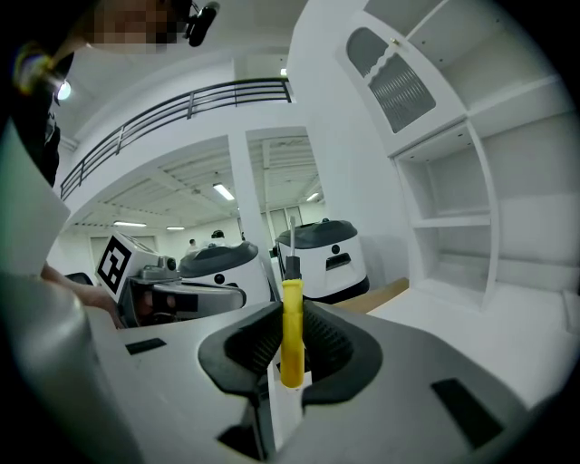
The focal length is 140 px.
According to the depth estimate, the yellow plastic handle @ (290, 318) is 0.10 meters from the camera.
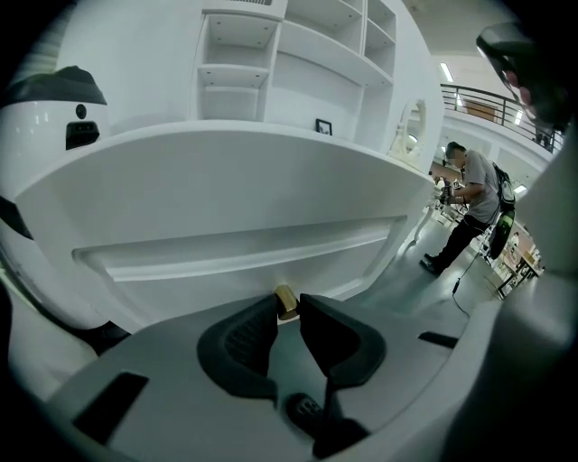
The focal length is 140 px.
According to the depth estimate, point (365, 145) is 0.82 meters from the camera.
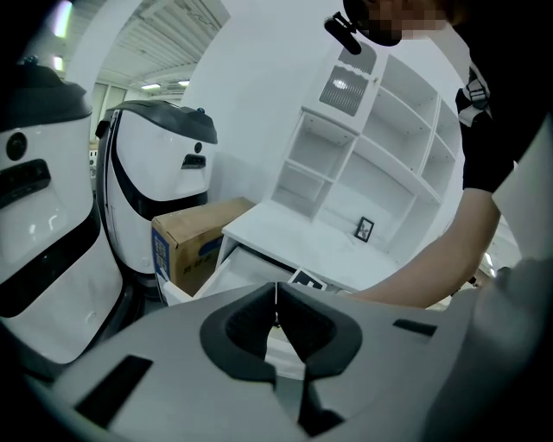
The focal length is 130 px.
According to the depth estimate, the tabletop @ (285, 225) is 0.56 meters from the camera.
